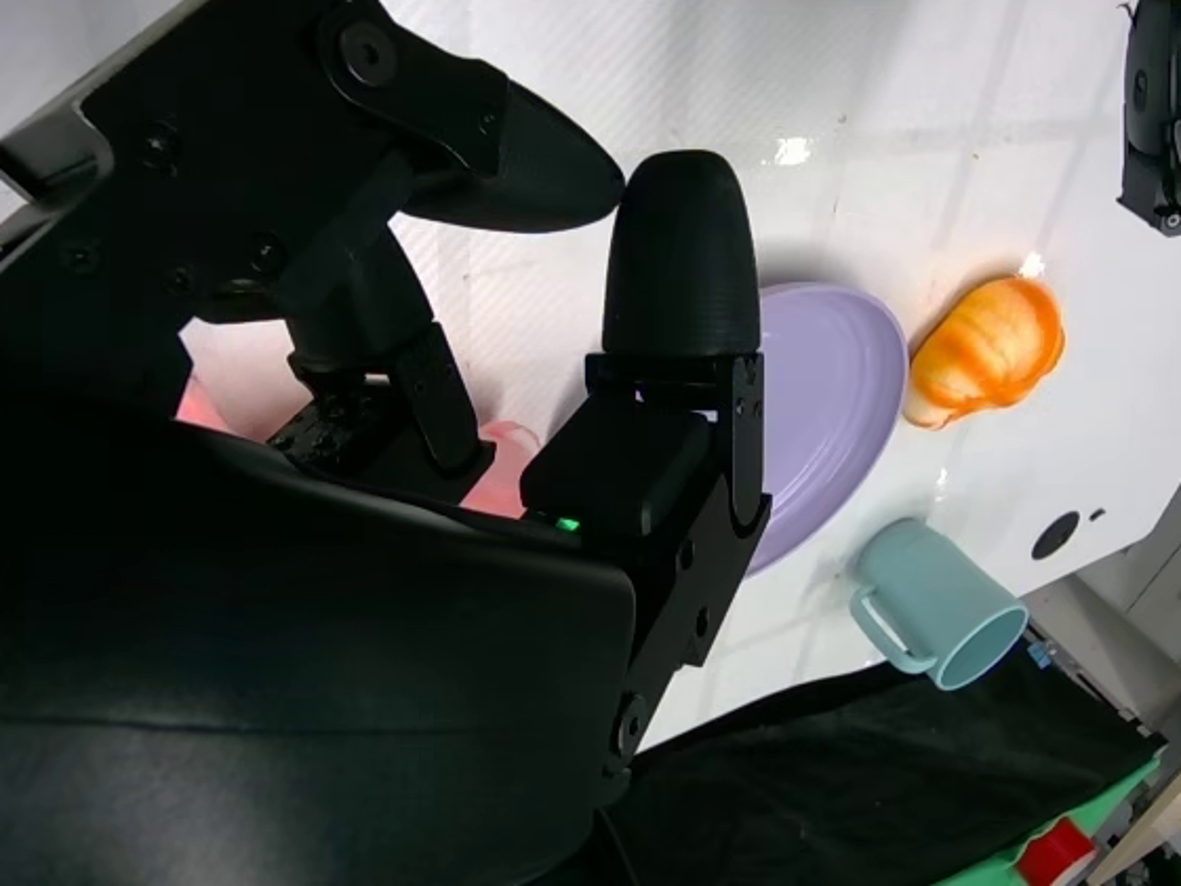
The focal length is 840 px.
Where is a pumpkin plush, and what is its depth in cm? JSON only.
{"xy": [986, 350], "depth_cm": 45.6}
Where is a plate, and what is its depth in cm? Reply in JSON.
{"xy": [828, 392], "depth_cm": 45.7}
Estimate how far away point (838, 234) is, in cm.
39.6
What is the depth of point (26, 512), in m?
0.052
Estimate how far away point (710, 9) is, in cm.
30.0
